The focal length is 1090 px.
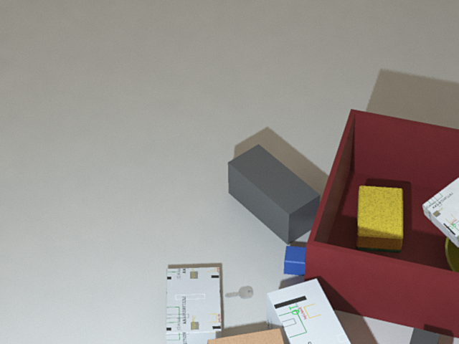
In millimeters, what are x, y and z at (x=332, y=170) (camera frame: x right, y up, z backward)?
(137, 2, -1449)

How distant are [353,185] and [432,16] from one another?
435 mm

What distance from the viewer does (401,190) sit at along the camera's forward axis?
153.7 cm

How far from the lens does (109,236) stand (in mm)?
1532

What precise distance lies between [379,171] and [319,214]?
9.08 inches

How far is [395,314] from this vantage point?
140.6 cm

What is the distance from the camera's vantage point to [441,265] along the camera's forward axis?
1483 mm

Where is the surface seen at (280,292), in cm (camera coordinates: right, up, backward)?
(6.3, -15.1, -135.6)

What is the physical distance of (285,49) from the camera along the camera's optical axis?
1.813 m

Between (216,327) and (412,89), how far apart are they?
57.4 centimetres

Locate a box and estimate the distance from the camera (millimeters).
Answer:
[193, 305], 1412 millimeters

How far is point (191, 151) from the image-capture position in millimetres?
1647

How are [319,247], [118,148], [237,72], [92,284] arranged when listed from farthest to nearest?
[237,72], [118,148], [92,284], [319,247]

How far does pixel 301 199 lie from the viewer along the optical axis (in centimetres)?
148.9

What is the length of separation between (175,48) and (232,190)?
353mm

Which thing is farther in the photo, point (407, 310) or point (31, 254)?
point (31, 254)

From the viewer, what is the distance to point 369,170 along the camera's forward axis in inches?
62.88

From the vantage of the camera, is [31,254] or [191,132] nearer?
[31,254]
